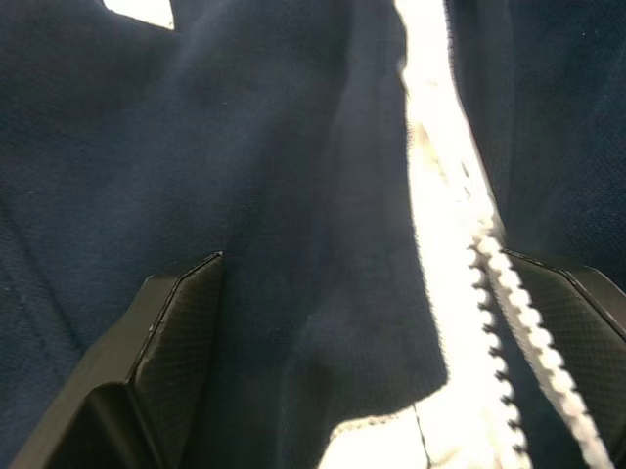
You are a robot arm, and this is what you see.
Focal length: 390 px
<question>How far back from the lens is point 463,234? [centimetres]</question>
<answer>From the viewpoint of this photo, point 463,234 is 10.1 centimetres away.</answer>
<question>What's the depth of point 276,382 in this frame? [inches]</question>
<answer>The distance between the lens and point 276,382 is 3.6 inches.</answer>
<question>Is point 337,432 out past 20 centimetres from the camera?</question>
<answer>Nope.</answer>
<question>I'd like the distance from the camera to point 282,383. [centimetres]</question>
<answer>The estimated depth of point 282,383 from the camera is 9.2 centimetres.</answer>
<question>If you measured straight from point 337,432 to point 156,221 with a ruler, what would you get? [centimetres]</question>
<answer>Point 337,432 and point 156,221 sit about 6.7 centimetres from each other.</answer>
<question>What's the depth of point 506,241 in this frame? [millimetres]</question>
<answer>The camera sees point 506,241 at a depth of 102 millimetres.</answer>
